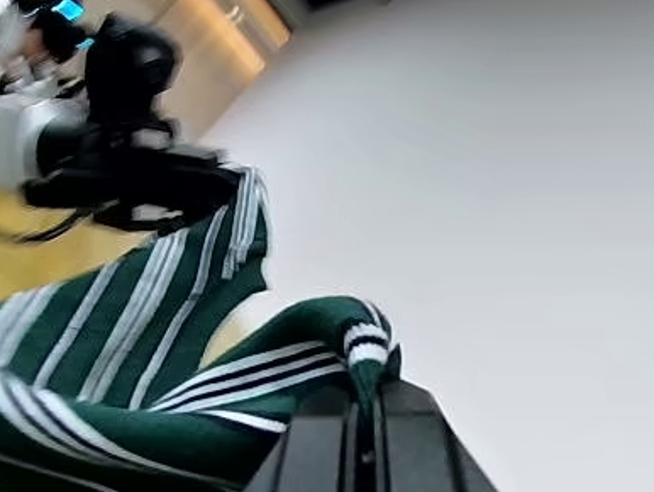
Who is nearer to the camera, pixel [46, 435] or pixel [361, 346]? pixel [361, 346]
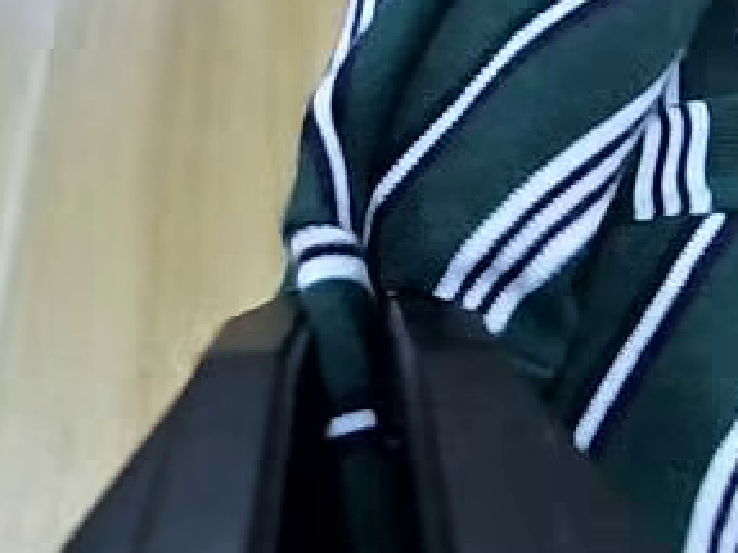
Who is nearer to the camera, pixel [183, 420] or the fabric seen at [410, 199]? pixel [183, 420]
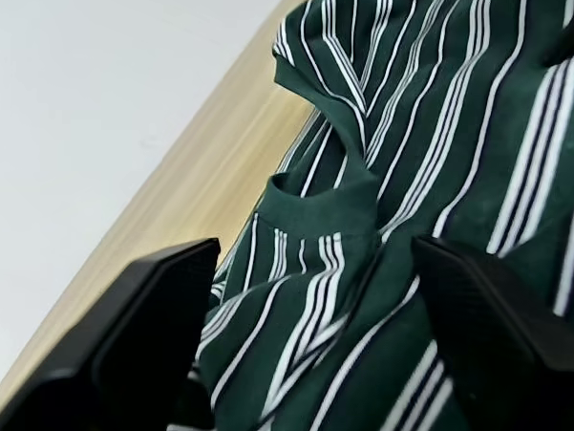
Who is nearer to the camera, pixel [373, 277] or the ribbed neckband seen at [323, 203]? pixel [373, 277]
